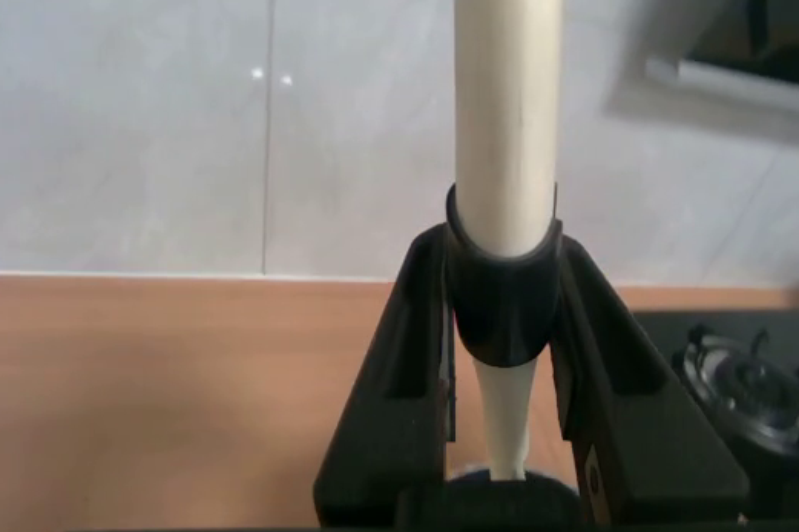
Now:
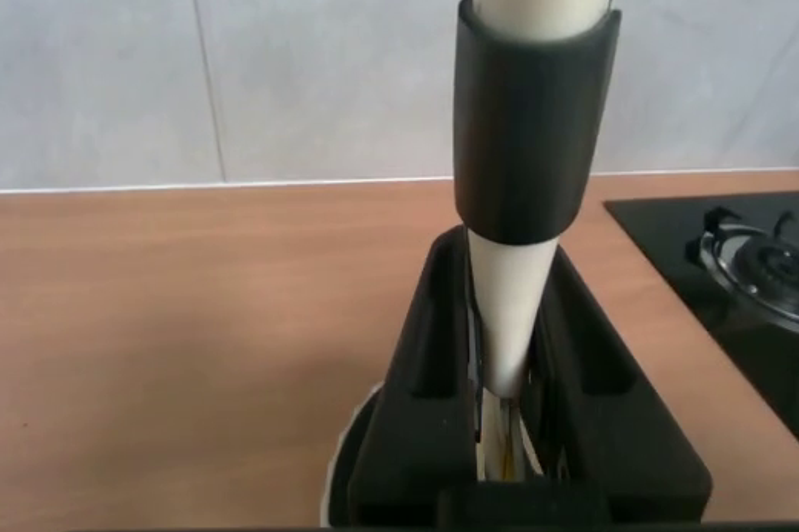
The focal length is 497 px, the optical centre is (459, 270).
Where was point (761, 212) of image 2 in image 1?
[740, 328]
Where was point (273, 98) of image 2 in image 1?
[317, 208]
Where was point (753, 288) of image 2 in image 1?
[731, 402]
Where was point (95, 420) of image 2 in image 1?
[147, 495]
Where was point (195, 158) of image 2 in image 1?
[241, 254]
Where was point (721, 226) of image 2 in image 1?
[703, 340]
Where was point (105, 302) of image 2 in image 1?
[158, 384]
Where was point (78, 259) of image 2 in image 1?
[137, 343]
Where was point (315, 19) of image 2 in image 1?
[360, 148]
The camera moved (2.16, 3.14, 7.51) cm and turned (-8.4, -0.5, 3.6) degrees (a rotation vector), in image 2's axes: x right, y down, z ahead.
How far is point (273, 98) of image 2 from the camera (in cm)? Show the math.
Match in image 1: (317, 208)
Lens distortion: small
Without the rotation = (317, 208) rotated by (8.4, 0.5, -3.6) degrees = (312, 142)
Disparity in y = 142 − 98 = 44 px
Pixels from centre = 142 − 270 = -128 px
Depth = (focal length × move down − pixels from centre × move ahead) / disparity = (497 × 3.14 − (-128) × 7.51) / 44 = (1560.58 − (-961.28)) / 44 = 2521.86 / 44 = 57.3 cm
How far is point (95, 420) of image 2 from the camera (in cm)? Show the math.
Match in image 1: (147, 495)
Lens distortion: small
Without the rotation = (147, 495) rotated by (8.4, 0.5, -3.6) degrees = (182, 429)
Disparity in x = 182 − 95 = 87 px
Pixels from centre = 182 − 459 = -277 px
Depth = (focal length × move right − pixels from centre × move ahead) / disparity = (497 × 2.16 − (-277) × 7.51) / 87 = (1073.52 − (-2080.27)) / 87 = 3153.79 / 87 = 36.3 cm
